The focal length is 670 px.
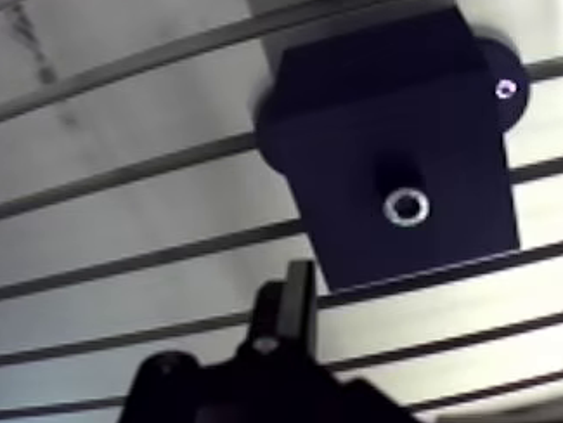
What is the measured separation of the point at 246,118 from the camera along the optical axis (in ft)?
0.95

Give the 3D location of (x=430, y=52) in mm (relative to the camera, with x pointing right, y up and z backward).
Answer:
(51, 55, -222)

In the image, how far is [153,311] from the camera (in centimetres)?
36.0

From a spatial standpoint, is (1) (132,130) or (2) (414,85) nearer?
(2) (414,85)

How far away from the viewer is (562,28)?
0.25m

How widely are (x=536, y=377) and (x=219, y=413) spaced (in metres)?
0.30

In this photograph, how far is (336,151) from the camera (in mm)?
216

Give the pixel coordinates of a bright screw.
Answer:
(503,91)

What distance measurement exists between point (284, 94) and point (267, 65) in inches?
2.02

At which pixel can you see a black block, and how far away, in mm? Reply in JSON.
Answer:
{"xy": [361, 115], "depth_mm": 209}

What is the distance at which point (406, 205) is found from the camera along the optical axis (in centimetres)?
22.2

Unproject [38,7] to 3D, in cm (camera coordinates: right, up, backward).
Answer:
(-10.6, 8.7, -26.5)

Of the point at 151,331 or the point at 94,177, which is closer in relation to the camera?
the point at 94,177

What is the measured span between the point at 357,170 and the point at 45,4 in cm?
15.5

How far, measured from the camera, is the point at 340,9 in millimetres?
262

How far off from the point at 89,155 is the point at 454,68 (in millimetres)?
179

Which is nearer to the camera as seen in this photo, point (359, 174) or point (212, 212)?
point (359, 174)

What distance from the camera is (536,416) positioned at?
0.39 metres

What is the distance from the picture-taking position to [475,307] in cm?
34.3
